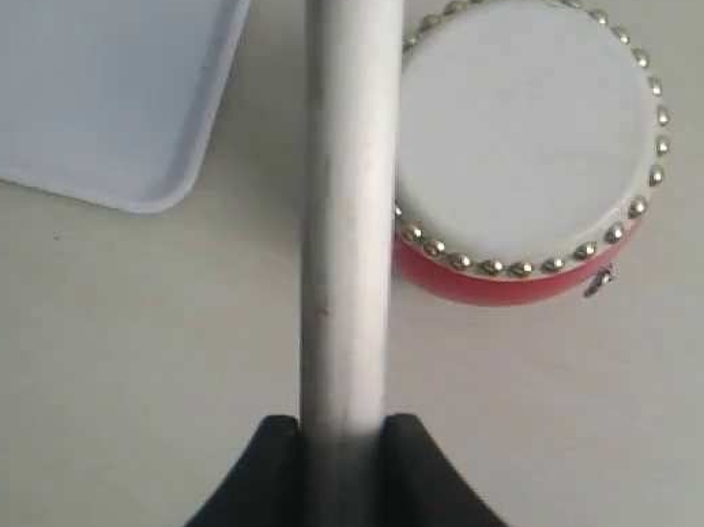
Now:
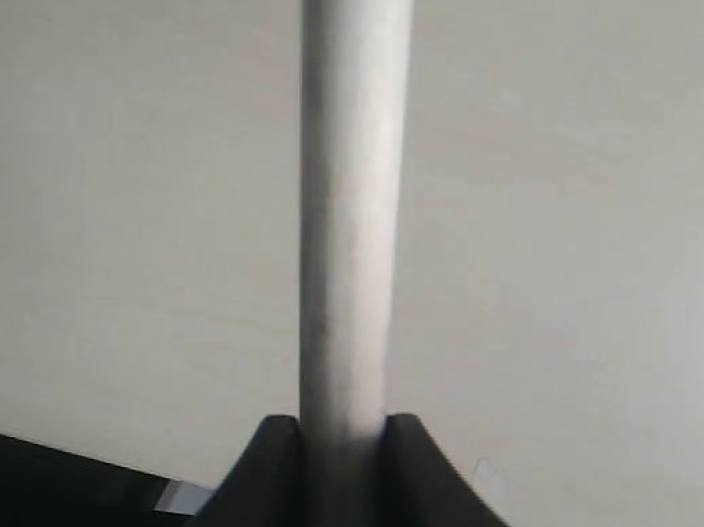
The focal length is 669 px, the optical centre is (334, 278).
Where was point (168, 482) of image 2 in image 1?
out of view
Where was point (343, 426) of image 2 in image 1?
moved
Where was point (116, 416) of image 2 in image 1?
out of view
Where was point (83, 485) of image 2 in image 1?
out of view
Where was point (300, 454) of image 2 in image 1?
on the gripper
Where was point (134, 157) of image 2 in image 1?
hidden
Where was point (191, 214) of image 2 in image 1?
hidden
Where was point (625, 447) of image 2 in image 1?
out of view
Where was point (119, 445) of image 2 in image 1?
out of view
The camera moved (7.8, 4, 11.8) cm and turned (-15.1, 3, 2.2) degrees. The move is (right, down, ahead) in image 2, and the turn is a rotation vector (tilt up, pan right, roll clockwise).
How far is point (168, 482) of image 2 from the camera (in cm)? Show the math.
In image 1: out of view, so can't triangulate
Depth by eye ~ 27.8 cm
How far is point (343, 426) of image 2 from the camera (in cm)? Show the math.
In image 1: it moved, so can't triangulate
Depth by eye ~ 9.6 cm
